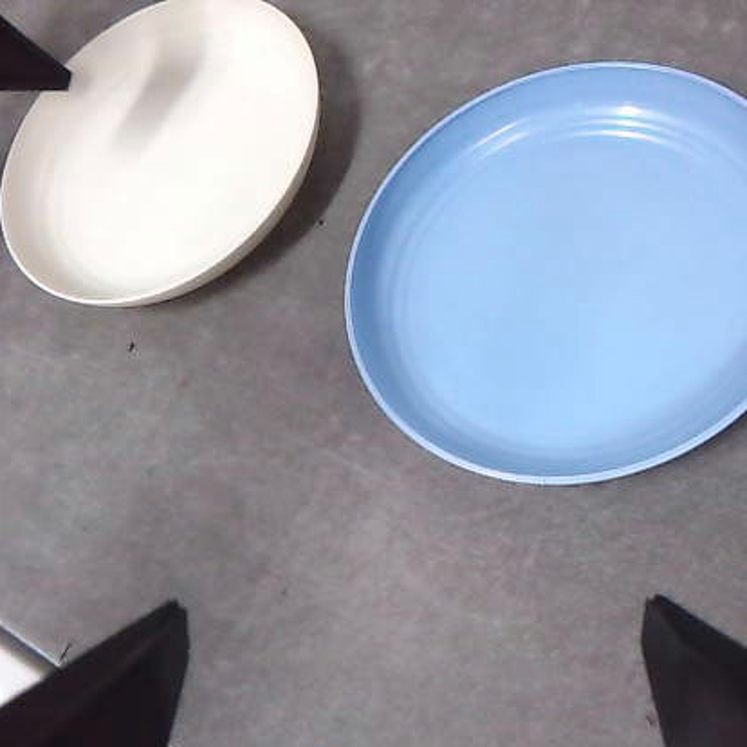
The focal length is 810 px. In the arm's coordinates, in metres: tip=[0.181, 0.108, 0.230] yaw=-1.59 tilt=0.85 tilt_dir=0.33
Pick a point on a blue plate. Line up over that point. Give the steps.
Blue plate: pixel (590, 271)
Where the gripper would land: (614, 727)
Offset right in the picture ≈ 0.008 m (measured parallel to the ground, though from here the point appears left of the landing spot)
Offset up in the picture ≈ 0.190 m
Picture right, in the arm's axes = (cos(yaw), sin(yaw)) = (cos(-1.59), sin(-1.59)) = (-0.019, -1.000)
Picture up, in the arm's axes = (-sin(yaw), cos(yaw)) = (1.000, -0.019)
Move = offset right × picture right + offset up × picture up = 0.008 × (-0.019, -1.000) + 0.190 × (1.000, -0.019) = (0.190, -0.012) m
Target = tip + move = (0.181, 0.108) + (0.190, -0.012) = (0.371, 0.096) m
Distance to move = √(0.190² + (-0.012)²) = 0.190 m
Lined up before moving (within 0.02 m)? 0.190 ≥ 0.02, so no
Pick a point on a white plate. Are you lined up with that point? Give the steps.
White plate: pixel (168, 152)
Where the gripper would land: (614, 727)
Offset right in the picture ≈ -0.218 m
Offset up in the picture ≈ 0.308 m
Picture right, in the arm's axes = (cos(yaw), sin(yaw)) = (cos(-1.59), sin(-1.59)) = (-0.019, -1.000)
Picture up, in the arm's axes = (-sin(yaw), cos(yaw)) = (1.000, -0.019)
Move = offset right × picture right + offset up × picture up = -0.218 × (-0.019, -1.000) + 0.308 × (1.000, -0.019) = (0.312, 0.212) m
Target = tip + move = (0.181, 0.108) + (0.312, 0.212) = (0.493, 0.320) m
Distance to move = √(0.312² + 0.212²) = 0.377 m
Lined up (within 0.02 m)? 0.377 ≥ 0.02, so no
